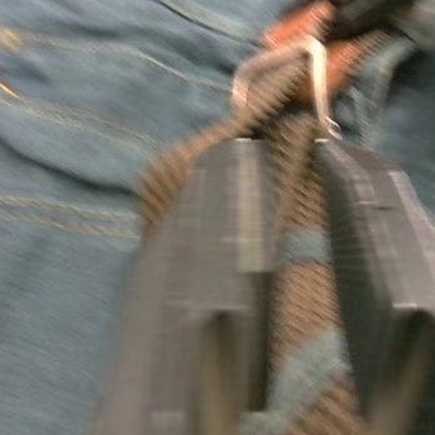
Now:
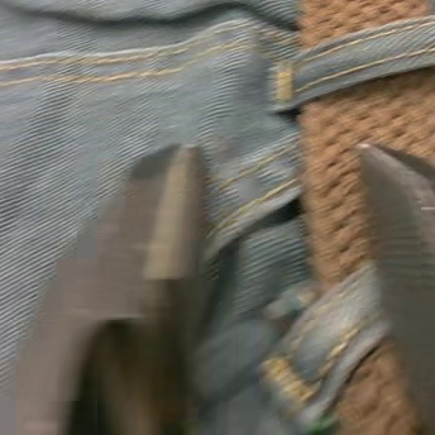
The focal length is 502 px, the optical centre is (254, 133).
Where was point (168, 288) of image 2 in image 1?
on the gripper
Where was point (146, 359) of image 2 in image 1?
on the gripper
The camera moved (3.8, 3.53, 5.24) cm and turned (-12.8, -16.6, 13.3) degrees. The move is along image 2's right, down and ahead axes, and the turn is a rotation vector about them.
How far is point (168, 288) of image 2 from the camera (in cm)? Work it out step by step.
Same point in image 1: it moves with the camera, so can't triangulate
Depth by eye ≈ 6.2 cm
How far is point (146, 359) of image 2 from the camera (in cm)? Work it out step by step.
Same point in image 1: it moves with the camera, so can't triangulate
Depth by eye ≈ 6.0 cm
